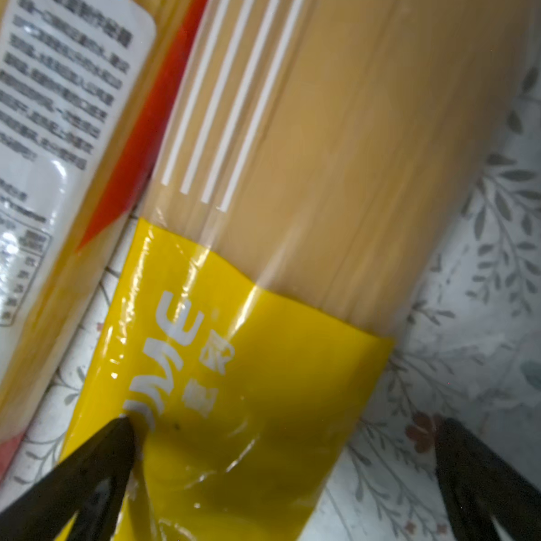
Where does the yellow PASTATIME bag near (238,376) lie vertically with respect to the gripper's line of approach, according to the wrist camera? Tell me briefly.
A correction of 2.6 cm up.
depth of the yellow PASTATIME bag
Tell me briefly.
The depth is 8.0 cm.
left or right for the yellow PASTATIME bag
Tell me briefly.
Easy: left.
